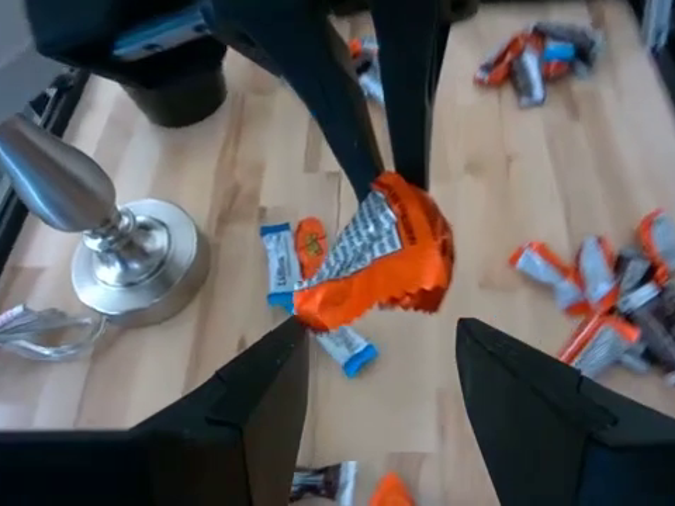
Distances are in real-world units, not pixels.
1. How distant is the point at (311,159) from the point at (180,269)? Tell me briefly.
0.191 metres
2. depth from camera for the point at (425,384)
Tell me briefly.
Roughly 0.382 metres.
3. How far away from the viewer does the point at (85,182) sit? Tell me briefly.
About 0.337 metres from the camera.
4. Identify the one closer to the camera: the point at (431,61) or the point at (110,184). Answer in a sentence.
It's the point at (431,61).
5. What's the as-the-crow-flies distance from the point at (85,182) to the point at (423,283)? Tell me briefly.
Just about 0.323 metres.
